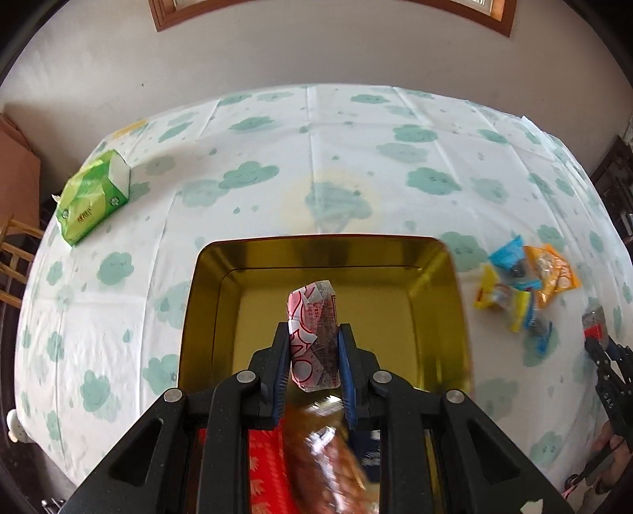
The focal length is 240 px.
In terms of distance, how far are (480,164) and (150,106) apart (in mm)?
1383

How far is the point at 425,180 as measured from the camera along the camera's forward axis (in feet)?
0.80

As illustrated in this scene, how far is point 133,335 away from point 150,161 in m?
0.27

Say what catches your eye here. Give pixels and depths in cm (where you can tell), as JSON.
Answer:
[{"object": "green tissue pack", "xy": [93, 195]}, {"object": "pink-and-white wrapped snack", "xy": [315, 339], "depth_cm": 10.2}, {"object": "open tin", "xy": [395, 257], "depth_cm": 18.0}, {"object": "red packet", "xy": [265, 479]}]

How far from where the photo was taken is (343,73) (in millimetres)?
792

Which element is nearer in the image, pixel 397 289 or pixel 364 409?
pixel 364 409

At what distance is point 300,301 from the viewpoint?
110mm

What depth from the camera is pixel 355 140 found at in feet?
0.91

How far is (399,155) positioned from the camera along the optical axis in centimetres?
26.2

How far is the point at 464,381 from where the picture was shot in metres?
0.12

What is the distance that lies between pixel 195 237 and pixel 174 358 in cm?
11.9

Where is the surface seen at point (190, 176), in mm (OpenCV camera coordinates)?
(-159, -118, 266)

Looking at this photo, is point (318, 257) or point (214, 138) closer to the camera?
point (318, 257)

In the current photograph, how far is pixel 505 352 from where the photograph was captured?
16.0 cm

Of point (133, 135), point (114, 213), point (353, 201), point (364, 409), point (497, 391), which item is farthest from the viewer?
point (133, 135)

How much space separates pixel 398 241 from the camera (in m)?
0.16

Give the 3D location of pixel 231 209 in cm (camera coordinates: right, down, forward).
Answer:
(-8.6, -6.1, 23.6)

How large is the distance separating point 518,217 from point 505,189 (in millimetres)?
46
